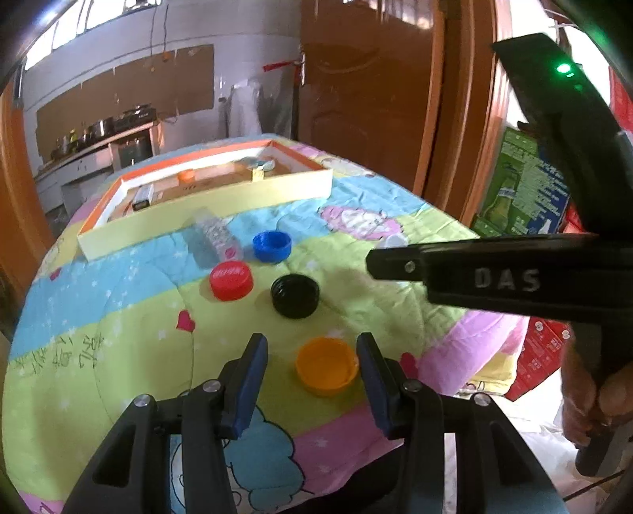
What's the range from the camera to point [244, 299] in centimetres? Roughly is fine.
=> approx. 15 centimetres
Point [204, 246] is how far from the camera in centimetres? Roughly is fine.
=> approx. 20 centimetres
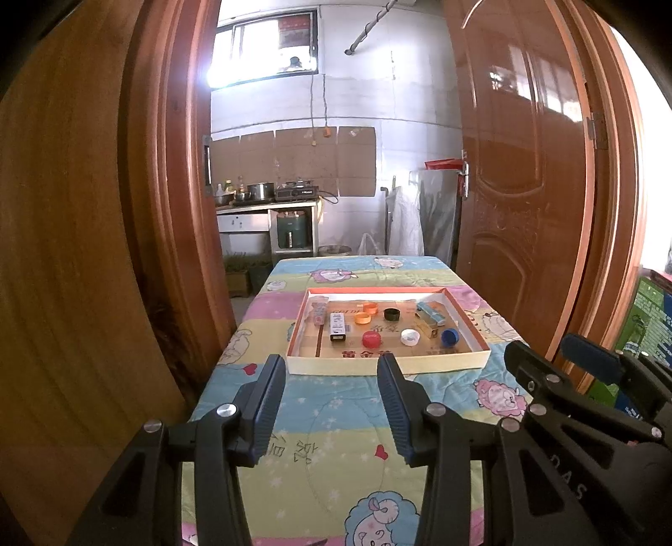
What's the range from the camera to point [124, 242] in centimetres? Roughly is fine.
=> approx. 19 centimetres
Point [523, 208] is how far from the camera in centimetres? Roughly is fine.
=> approx. 65 centimetres
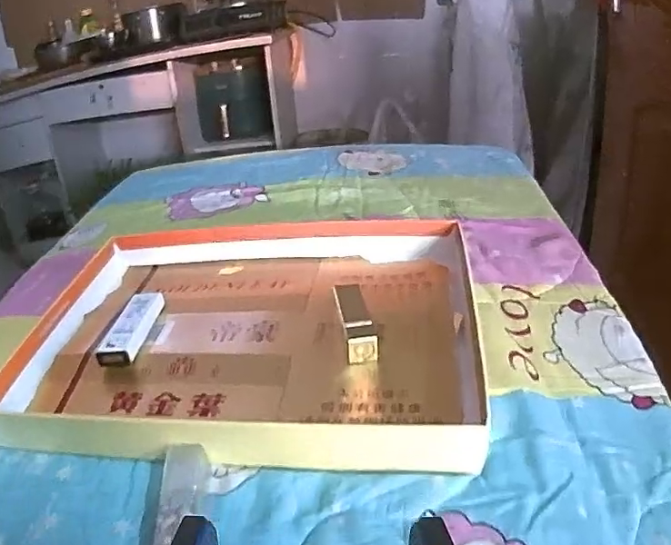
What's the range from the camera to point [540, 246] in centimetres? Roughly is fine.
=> approx. 47 centimetres
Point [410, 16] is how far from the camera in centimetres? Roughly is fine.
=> approx. 203 centimetres
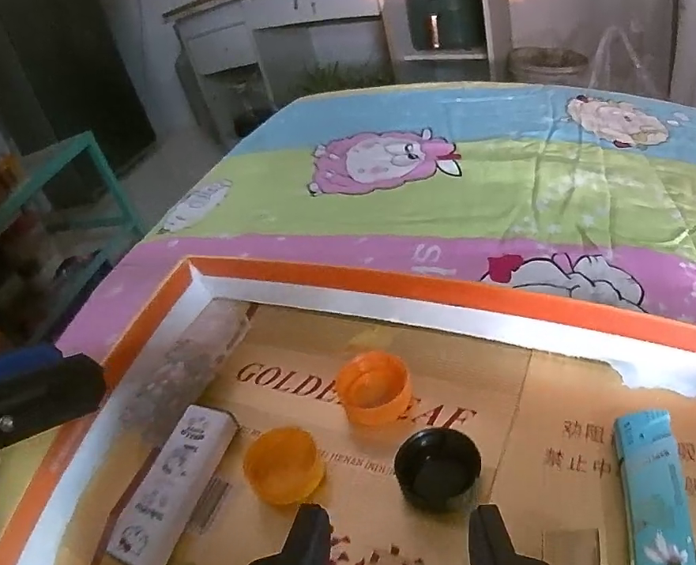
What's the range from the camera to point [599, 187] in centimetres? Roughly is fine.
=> approx. 28 centimetres
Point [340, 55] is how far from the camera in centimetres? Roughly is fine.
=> approx. 180 centimetres
